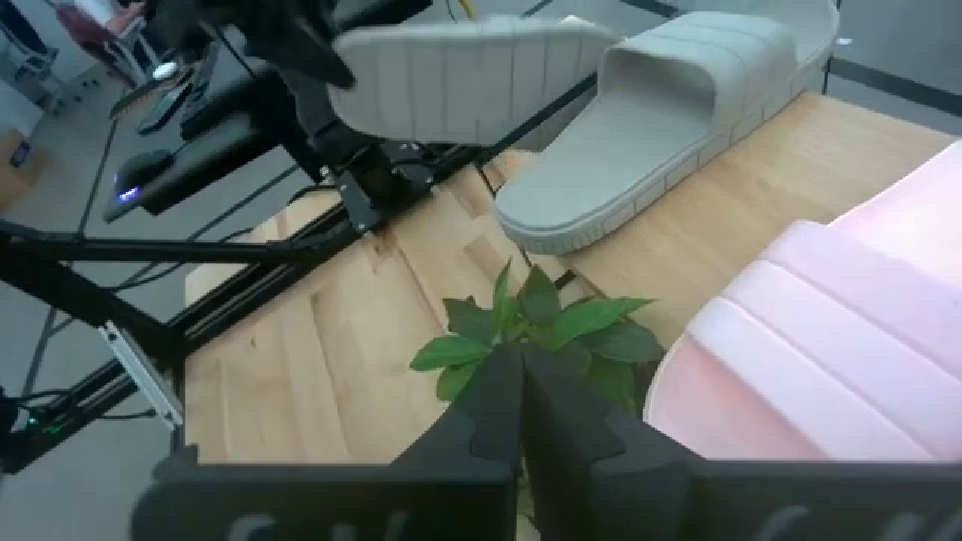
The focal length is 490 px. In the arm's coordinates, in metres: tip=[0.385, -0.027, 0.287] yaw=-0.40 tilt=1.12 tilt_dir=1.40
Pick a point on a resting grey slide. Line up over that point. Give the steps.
Resting grey slide: pixel (573, 200)
Going straight down, the gripper lands: below the image
Gap right in the image: about -0.001 m
Gap up in the image: about 0.175 m
Image right, in the arm's axes = (cos(yaw), sin(yaw)) = (cos(-0.40), sin(-0.40)) = (0.921, -0.389)
Image up, in the arm's axes = (-sin(yaw), cos(yaw)) = (0.389, 0.921)
Move = gap right * image right + gap up * image up = -0.001 * (0.921, -0.389) + 0.175 * (0.389, 0.921) = (0.067, 0.162) m
Goal = tip + move = (0.385, -0.027) + (0.067, 0.162) = (0.452, 0.135) m
Length of the move = sqrt(0.067^2 + 0.162^2) = 0.175 m
Lined up already (within 0.02 m)? 0.175 >= 0.02, so no
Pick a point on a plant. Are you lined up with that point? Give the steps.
Plant: pixel (586, 331)
Going straight down, the gripper lands: below the image
Gap right in the image: about -0.006 m
Gap up in the image: about 0.076 m
Image right, in the arm's axes = (cos(yaw), sin(yaw)) = (cos(-0.40), sin(-0.40)) = (0.921, -0.389)
Image up, in the arm's axes = (-sin(yaw), cos(yaw)) = (0.389, 0.921)
Move = gap right * image right + gap up * image up = -0.006 * (0.921, -0.389) + 0.076 * (0.389, 0.921) = (0.024, 0.072) m
Goal = tip + move = (0.385, -0.027) + (0.024, 0.072) = (0.409, 0.045) m
Length of the move = sqrt(0.024^2 + 0.072^2) = 0.076 m
Lined up (within 0.02 m)? 0.076 >= 0.02, so no
